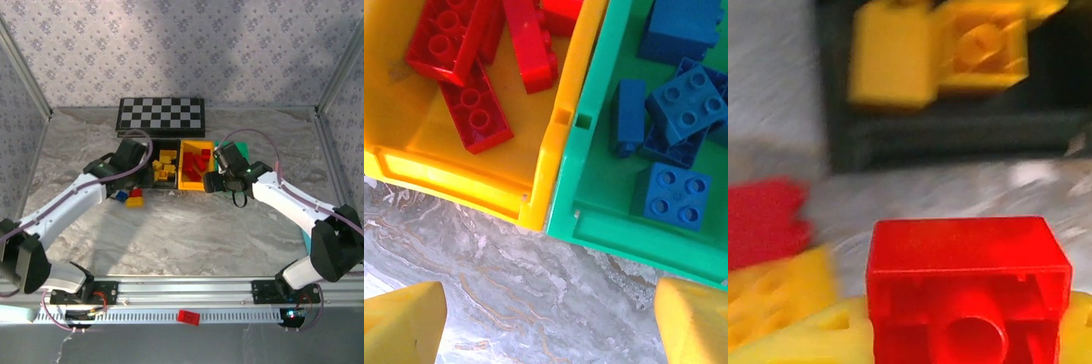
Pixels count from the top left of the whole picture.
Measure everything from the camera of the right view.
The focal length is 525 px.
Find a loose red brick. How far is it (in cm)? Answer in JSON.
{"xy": [741, 223], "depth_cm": 20.0}
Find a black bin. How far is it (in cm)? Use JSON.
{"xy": [962, 132], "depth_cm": 20.9}
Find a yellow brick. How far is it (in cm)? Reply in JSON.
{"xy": [759, 299], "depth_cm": 20.7}
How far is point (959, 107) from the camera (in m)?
0.242
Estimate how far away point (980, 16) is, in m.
0.217
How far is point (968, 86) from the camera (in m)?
0.218
